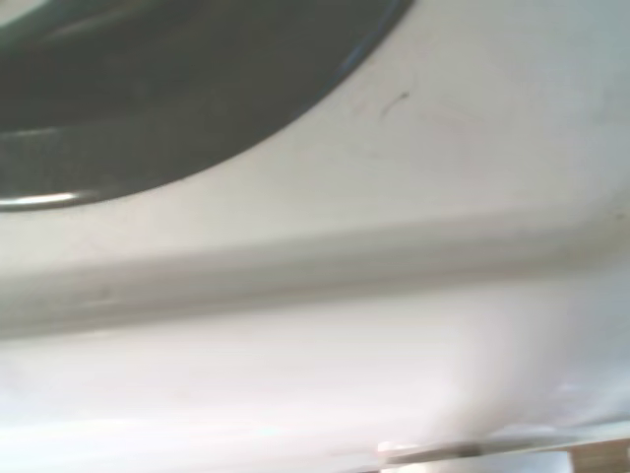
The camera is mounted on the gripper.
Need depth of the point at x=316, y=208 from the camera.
11.1 cm
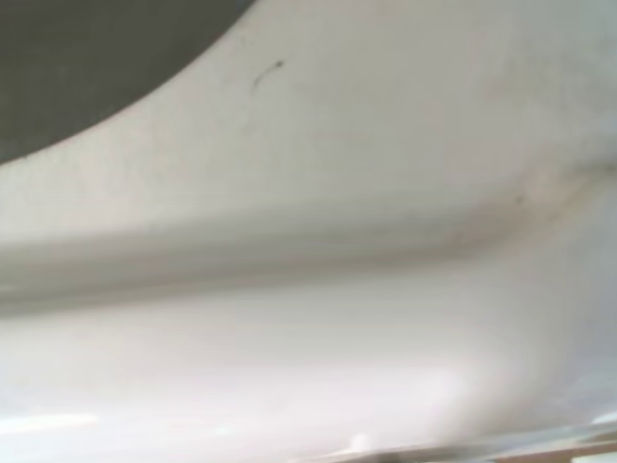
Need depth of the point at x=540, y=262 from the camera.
9.9 cm
